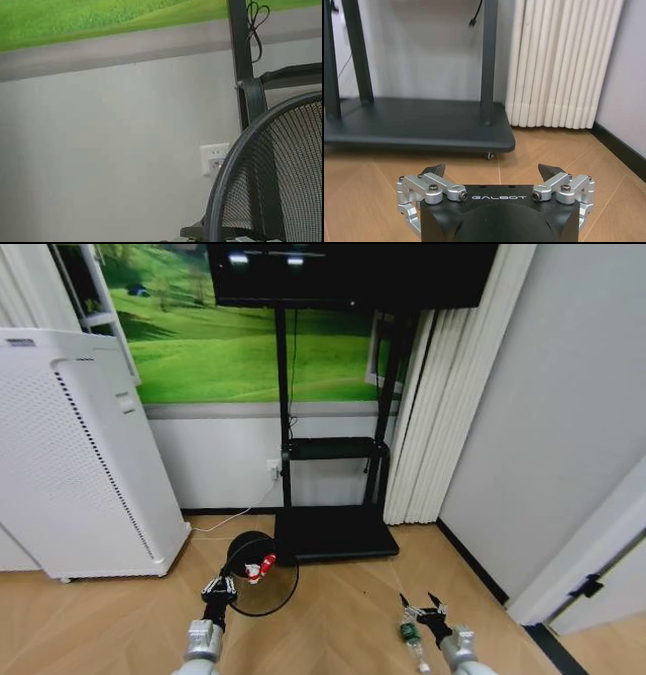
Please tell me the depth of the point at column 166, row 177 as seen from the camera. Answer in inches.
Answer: 39.8 inches, roughly.
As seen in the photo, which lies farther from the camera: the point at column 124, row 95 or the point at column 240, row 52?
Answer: The farther one is the point at column 124, row 95.
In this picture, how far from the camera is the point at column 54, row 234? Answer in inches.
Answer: It's 41.7 inches away.
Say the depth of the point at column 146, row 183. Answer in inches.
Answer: I'd estimate 40.1 inches.
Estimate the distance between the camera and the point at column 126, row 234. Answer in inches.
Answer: The camera is 40.5 inches from the point at column 126, row 234.
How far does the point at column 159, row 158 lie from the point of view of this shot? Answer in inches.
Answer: 39.9 inches from the camera.
